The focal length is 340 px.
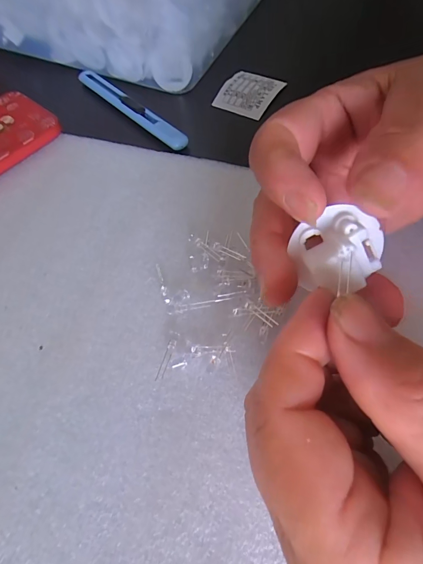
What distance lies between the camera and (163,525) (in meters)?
0.135

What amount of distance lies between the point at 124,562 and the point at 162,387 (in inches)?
2.62

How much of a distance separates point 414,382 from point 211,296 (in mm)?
111

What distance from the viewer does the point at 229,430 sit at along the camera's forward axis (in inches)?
5.89

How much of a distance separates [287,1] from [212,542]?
19.21 inches

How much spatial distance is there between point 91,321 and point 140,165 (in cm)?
11.7

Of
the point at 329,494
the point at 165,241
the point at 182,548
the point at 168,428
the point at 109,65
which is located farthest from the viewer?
the point at 109,65

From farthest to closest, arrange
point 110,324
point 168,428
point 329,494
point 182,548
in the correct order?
point 110,324, point 168,428, point 182,548, point 329,494

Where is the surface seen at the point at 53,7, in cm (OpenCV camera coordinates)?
(-12.3, -21.4, 26.4)

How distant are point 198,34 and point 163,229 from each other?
17.3 cm

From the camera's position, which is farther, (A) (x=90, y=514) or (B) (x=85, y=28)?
(B) (x=85, y=28)

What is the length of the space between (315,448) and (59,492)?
0.121 metres

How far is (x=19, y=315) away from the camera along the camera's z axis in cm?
18.3

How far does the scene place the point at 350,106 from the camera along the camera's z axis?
13.4 centimetres

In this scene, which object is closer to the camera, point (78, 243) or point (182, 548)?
point (182, 548)

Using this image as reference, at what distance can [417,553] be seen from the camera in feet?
0.226

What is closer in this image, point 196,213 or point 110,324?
point 110,324

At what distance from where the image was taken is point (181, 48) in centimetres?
25.8

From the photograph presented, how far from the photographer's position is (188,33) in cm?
25.0

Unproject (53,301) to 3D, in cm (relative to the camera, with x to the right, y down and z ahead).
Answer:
(-8.6, 1.1, 18.6)

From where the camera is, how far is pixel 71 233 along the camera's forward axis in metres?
0.209

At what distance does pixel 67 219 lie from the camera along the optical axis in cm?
21.5

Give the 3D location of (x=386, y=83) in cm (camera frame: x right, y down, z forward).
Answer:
(6.8, -7.8, 13.2)
